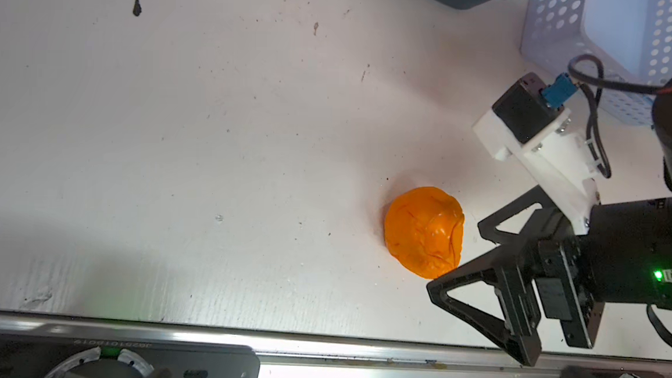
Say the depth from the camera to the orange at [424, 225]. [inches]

12.7 in

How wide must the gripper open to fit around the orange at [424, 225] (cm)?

6.7 cm

